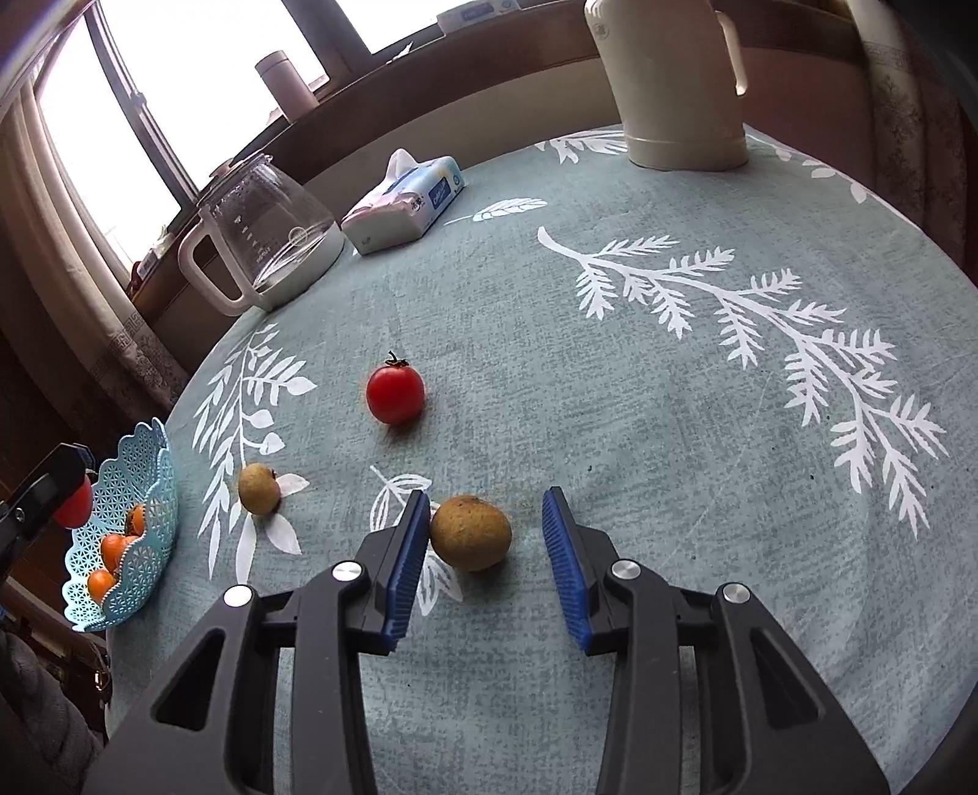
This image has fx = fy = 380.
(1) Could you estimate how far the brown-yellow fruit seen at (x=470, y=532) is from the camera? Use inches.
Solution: Around 4.3 inches.
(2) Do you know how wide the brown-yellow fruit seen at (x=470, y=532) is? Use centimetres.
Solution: Maybe 2.6 centimetres.
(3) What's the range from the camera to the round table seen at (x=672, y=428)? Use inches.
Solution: Close to 4.9 inches.
